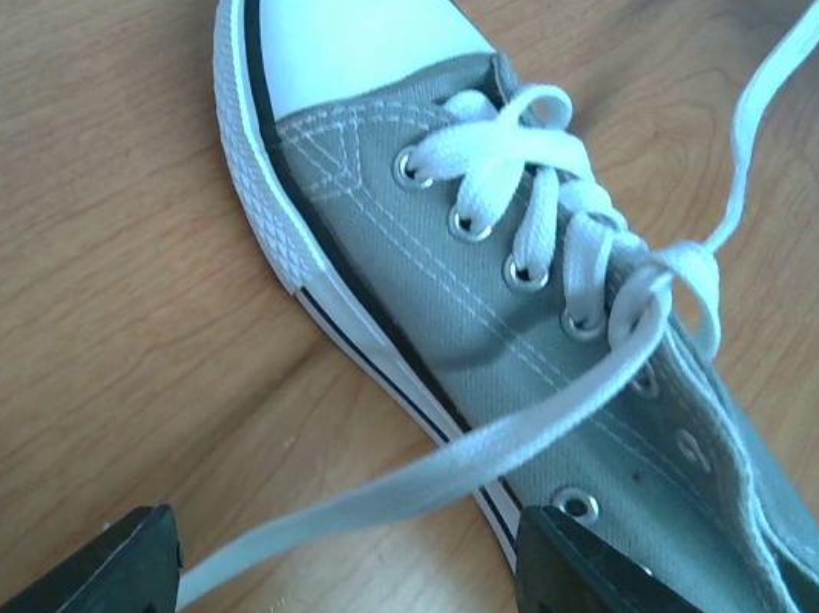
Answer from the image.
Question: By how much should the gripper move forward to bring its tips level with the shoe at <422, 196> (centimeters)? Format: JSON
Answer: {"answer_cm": 5.8}

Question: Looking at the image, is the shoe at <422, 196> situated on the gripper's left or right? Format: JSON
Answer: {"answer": "right"}

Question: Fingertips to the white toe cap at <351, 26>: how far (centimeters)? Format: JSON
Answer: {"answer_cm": 11.3}

